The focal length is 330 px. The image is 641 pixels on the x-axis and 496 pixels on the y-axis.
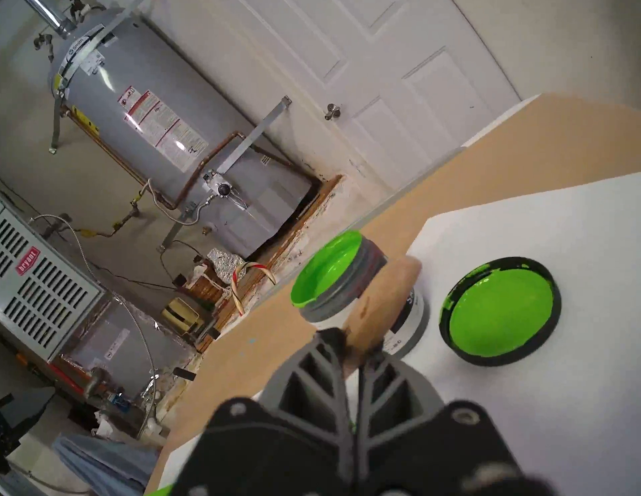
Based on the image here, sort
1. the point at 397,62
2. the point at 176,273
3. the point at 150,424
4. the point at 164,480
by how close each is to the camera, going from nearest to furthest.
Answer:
the point at 164,480, the point at 397,62, the point at 150,424, the point at 176,273

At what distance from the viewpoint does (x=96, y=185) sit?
1867mm

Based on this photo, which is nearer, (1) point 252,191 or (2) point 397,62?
(2) point 397,62

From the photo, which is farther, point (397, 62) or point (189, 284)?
point (189, 284)

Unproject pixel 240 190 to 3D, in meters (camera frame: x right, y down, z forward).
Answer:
(-0.396, -0.285, 1.618)

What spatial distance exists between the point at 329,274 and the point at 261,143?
167.8 cm

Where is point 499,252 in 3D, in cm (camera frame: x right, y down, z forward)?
(12.6, 0.3, 21.6)

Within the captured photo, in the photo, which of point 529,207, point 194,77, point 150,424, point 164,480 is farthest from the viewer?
point 194,77

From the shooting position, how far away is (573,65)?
2.397 ft

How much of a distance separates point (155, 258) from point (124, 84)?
1.01 meters

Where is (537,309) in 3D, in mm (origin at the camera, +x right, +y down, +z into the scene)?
(115, 32, 157)

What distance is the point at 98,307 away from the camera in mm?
1313

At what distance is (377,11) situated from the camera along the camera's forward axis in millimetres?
1005

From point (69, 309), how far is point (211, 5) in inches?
56.29

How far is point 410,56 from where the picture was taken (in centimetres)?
106.6

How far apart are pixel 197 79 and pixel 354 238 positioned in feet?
5.98

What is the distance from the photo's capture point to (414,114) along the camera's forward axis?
1.25 meters

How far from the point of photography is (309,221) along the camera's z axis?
5.462 ft

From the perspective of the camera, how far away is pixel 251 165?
166.4 cm

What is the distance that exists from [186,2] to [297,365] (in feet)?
6.28

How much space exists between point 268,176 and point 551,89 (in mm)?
1288

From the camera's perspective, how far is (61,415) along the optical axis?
1.33 metres

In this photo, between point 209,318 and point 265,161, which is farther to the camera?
point 265,161
